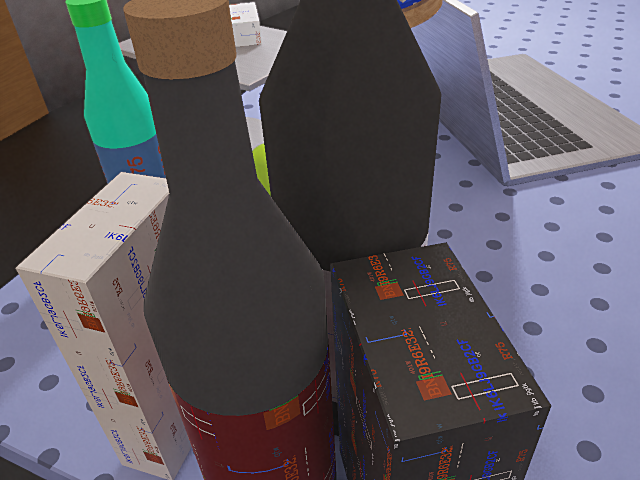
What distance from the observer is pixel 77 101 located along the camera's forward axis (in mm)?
2790

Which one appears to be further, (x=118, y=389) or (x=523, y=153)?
(x=523, y=153)

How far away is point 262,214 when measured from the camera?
7.72 inches

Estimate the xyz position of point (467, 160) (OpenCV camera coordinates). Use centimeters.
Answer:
(17.6, -9.5, 65.1)

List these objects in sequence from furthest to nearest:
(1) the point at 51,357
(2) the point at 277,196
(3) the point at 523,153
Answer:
(3) the point at 523,153 > (1) the point at 51,357 > (2) the point at 277,196

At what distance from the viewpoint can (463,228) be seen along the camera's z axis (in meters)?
0.55

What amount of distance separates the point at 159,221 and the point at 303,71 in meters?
0.12

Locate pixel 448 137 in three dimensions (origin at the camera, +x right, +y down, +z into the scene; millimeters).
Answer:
(164, -131, 696)

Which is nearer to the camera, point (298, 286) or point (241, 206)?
point (241, 206)

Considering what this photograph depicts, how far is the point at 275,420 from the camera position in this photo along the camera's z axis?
0.23 meters

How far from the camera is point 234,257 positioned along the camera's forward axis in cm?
19.1

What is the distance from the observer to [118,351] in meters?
0.28

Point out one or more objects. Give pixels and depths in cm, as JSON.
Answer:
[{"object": "box", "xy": [109, 321], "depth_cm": 26.7}]

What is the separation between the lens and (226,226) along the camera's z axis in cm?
18.8

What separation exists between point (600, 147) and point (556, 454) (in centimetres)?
40.9

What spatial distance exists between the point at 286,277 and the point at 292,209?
7.1 centimetres

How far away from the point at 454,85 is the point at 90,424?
0.48 m

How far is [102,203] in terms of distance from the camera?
0.963 ft
